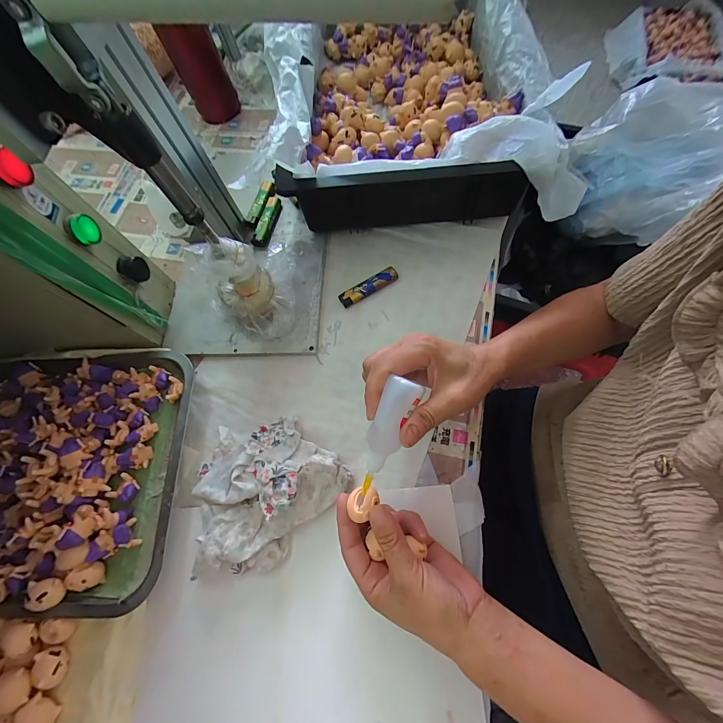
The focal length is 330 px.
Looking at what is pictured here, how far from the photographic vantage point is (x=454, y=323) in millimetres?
398

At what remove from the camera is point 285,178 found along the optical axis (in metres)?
0.355

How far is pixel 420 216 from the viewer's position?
0.433 m

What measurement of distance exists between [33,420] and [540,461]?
0.581 meters

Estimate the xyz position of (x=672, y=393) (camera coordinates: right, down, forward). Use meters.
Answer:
(0.231, 0.024, 0.245)

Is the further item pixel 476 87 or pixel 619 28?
pixel 619 28

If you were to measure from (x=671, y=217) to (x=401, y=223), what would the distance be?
0.409 metres

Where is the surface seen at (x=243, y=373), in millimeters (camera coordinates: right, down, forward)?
(-145, 15, 407)

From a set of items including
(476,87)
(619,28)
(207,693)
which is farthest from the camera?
(619,28)

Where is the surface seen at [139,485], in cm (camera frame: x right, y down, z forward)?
(-23.6, 13.2, 35.2)

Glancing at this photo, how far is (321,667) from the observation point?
11.45 inches

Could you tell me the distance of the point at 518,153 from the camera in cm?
36.0

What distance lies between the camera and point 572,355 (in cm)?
36.4

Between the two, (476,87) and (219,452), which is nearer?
(219,452)

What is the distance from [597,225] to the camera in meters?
0.576

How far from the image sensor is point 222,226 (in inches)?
16.32

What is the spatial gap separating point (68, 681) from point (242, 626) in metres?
0.161

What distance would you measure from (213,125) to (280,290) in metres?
0.398

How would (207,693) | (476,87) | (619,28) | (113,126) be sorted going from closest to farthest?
(113,126)
(207,693)
(476,87)
(619,28)

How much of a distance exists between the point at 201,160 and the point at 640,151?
64.9 cm

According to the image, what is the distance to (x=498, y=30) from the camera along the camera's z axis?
0.419 meters

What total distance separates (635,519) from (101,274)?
0.552m

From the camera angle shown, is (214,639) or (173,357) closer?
(214,639)
